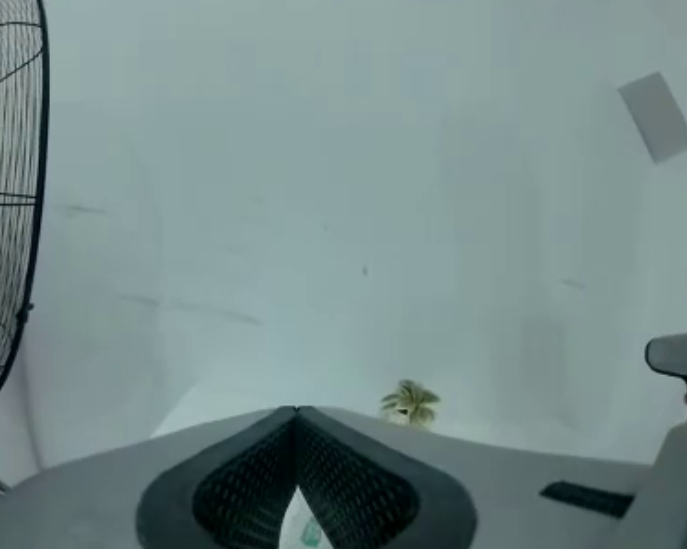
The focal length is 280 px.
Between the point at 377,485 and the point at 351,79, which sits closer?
the point at 377,485

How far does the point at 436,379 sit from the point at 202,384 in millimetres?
416

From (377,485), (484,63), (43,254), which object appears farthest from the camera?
(484,63)

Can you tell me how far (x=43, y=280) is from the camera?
1.190 feet

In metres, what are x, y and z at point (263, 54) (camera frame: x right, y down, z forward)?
(-0.128, -0.402, 0.410)

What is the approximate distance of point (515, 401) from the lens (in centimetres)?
51.7

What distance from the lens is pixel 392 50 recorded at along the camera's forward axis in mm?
444

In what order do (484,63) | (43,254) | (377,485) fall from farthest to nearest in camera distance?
(484,63) > (43,254) > (377,485)

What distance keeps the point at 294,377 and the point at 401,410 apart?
18.2 cm

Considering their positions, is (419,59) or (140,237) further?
(419,59)

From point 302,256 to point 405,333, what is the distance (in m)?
0.22

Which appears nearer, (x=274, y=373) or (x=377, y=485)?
(x=377, y=485)

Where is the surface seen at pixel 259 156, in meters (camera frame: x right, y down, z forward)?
(-0.133, -0.196, 0.422)

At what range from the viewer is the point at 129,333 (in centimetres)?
40.1

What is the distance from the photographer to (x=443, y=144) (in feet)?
1.53

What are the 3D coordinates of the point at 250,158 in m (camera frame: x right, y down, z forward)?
(-0.148, -0.193, 0.420)

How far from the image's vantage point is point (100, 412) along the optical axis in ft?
1.30

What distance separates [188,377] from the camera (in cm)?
42.2

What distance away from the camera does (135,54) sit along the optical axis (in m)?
0.37

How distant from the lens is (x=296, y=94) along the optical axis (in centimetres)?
42.4

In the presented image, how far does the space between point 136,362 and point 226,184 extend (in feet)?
1.20

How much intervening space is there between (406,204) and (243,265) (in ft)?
0.95

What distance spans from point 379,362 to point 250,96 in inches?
20.13
